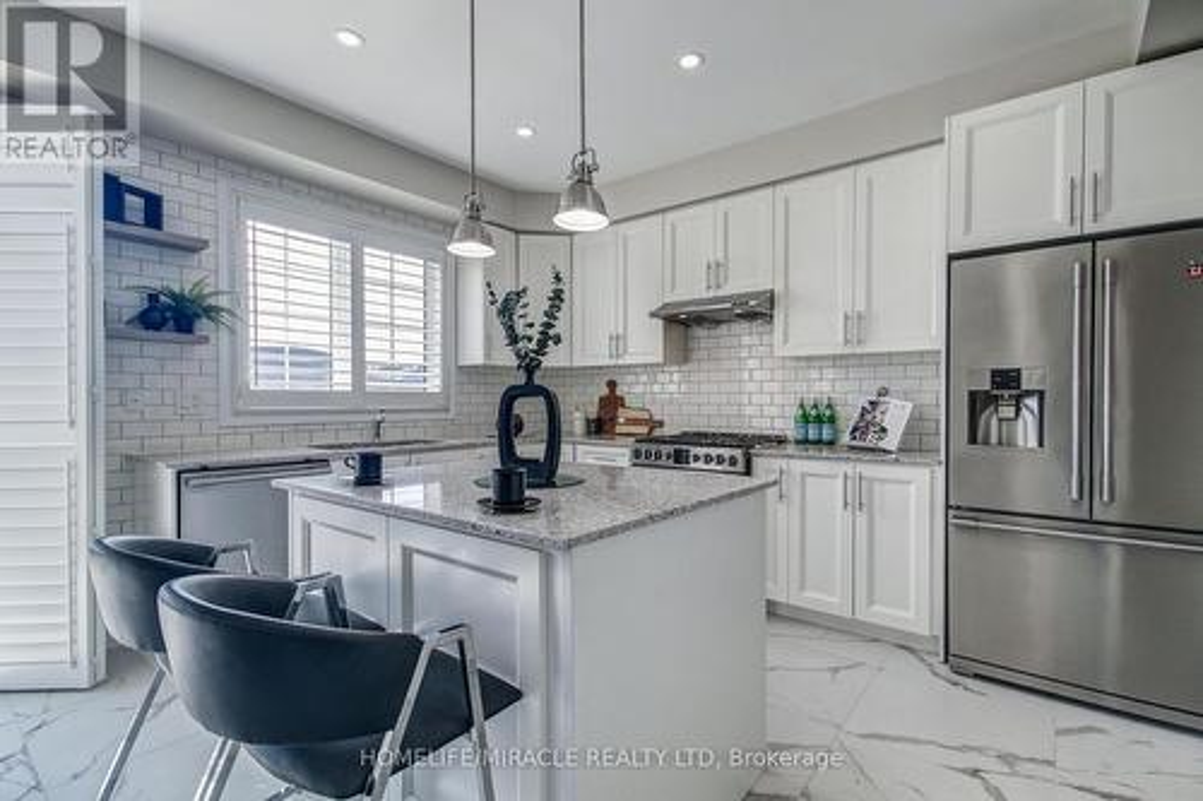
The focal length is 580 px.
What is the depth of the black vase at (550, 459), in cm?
189.3
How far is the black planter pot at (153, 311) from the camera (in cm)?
285.2
